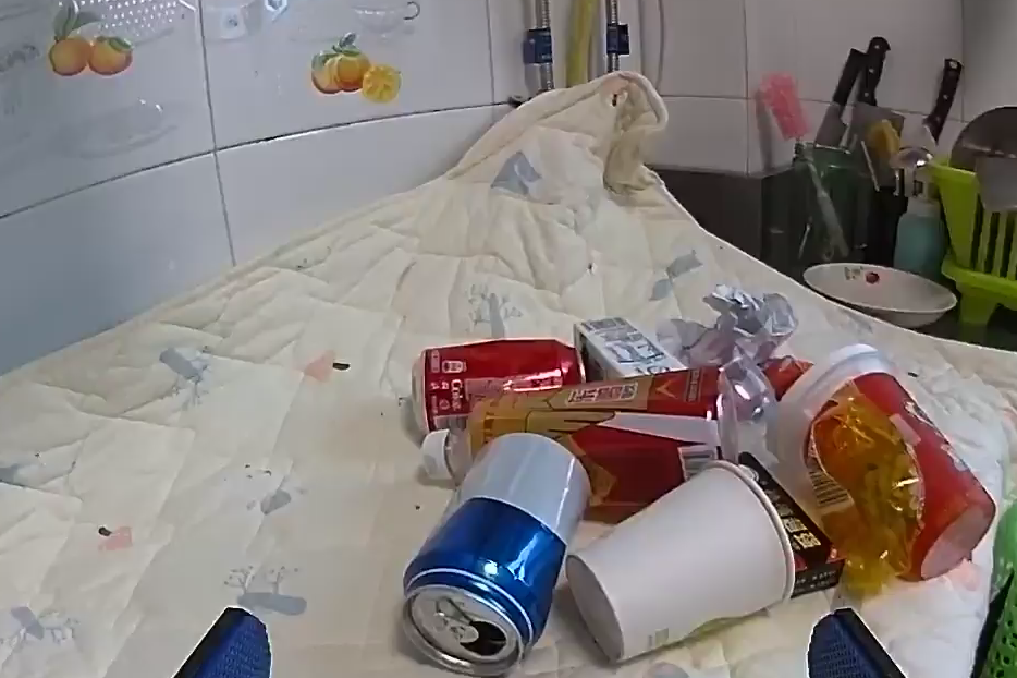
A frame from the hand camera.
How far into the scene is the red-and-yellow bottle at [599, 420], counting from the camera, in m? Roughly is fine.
Maybe 0.34 meters.
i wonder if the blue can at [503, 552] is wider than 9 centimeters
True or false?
False.
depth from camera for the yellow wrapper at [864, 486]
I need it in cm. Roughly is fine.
It's 30 centimeters away.
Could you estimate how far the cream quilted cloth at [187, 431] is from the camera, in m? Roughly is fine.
Its depth is about 0.43 meters.
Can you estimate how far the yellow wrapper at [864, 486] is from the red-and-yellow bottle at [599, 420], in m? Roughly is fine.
That's roughly 0.14 meters.
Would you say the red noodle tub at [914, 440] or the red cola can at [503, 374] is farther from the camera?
The red cola can is farther.
